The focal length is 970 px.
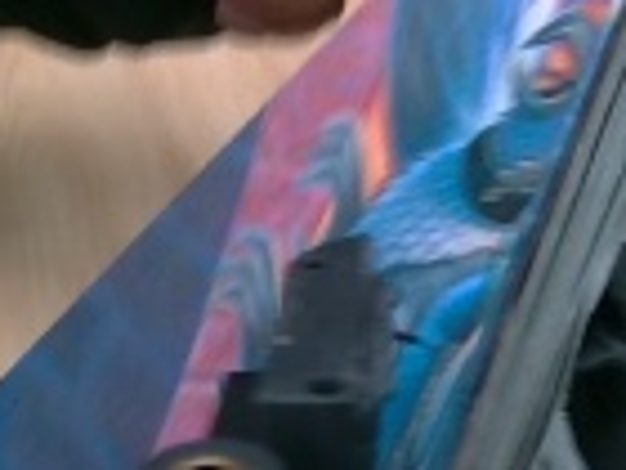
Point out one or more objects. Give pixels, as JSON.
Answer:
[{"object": "book", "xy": [458, 181]}]

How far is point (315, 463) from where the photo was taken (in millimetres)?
77

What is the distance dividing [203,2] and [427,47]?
0.611 feet

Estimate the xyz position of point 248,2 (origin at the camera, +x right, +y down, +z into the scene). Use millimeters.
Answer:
(-18, -67, 282)

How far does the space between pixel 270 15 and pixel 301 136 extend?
146mm

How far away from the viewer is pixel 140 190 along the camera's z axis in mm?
401

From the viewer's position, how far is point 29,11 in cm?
31.8

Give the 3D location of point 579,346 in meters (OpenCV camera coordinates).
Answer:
(0.026, 0.011, 0.091)

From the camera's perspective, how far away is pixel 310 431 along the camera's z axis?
7.6cm

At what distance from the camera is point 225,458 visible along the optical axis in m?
0.07

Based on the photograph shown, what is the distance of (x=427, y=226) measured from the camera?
11.3 centimetres

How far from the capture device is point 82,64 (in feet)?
1.59

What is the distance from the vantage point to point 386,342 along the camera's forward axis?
0.09 metres
